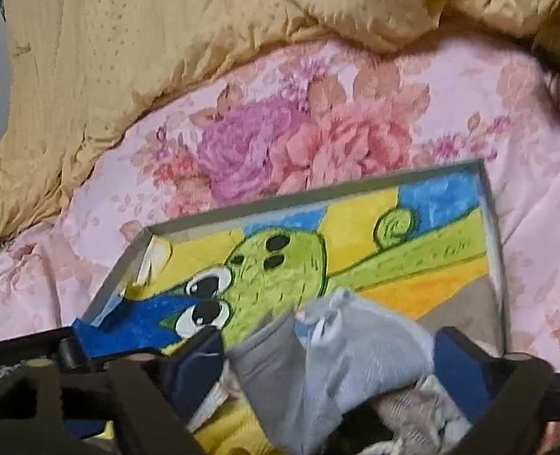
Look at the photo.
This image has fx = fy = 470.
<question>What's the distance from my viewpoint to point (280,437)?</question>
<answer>I'd say 17.3 centimetres.</answer>
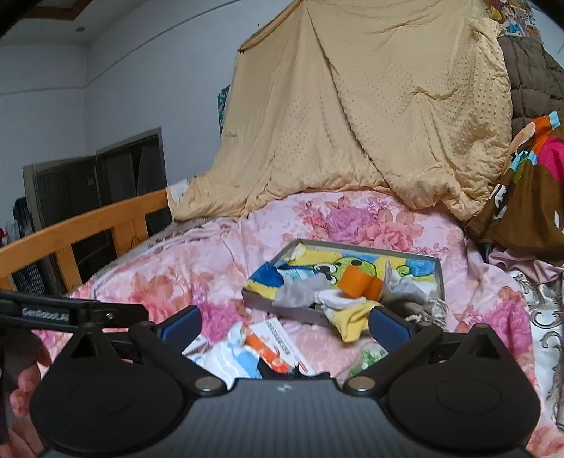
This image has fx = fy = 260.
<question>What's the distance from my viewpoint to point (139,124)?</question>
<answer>I'd say 148.9 centimetres.</answer>
